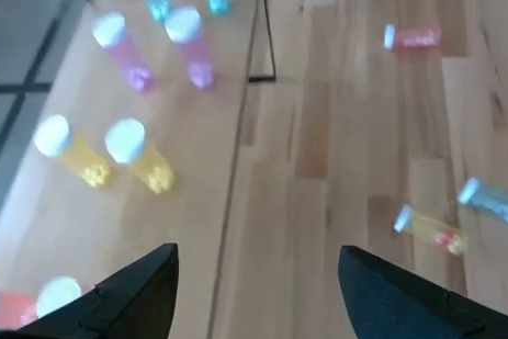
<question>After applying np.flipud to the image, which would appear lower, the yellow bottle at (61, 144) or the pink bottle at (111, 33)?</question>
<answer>the pink bottle</answer>
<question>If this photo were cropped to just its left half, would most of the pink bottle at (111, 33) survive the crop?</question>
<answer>yes</answer>
